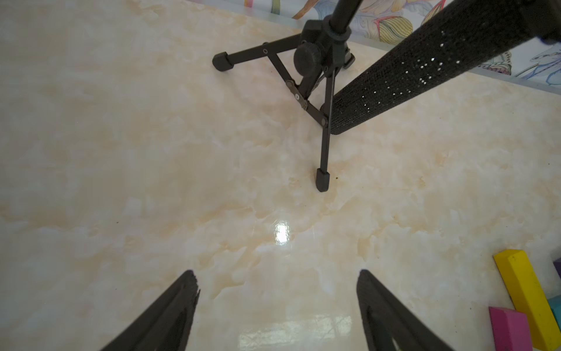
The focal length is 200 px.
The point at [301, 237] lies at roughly 19.1 cm from the camera.
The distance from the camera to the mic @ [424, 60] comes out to 12.8 cm.
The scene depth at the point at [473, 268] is 22.5 cm.
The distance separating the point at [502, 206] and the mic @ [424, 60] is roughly 26.8 cm.
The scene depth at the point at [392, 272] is 20.2 cm.
